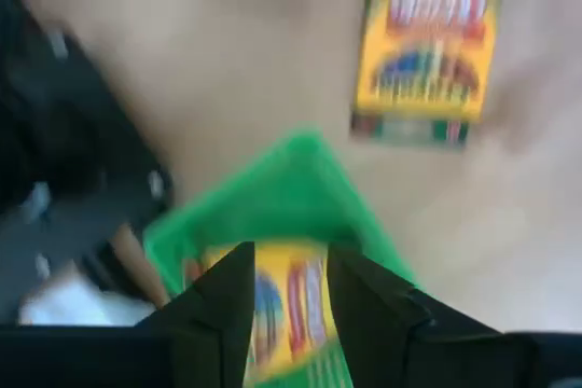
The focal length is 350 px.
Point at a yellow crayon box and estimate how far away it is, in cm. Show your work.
Position in the image: (428, 43)
Opposite edges: (361, 52), (489, 61)
Apparent span = √((489 − 361)² + (61 − 52)²) = 128 px
True span ≈ 7.2 cm
Distance from the camera = focal length × true span / apparent span = 350 × 7.2 / 128 = 19.7 cm
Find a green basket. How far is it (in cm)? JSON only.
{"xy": [291, 198], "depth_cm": 22.3}
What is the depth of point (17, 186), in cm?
16.7
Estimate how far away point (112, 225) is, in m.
0.231
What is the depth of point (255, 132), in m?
0.231
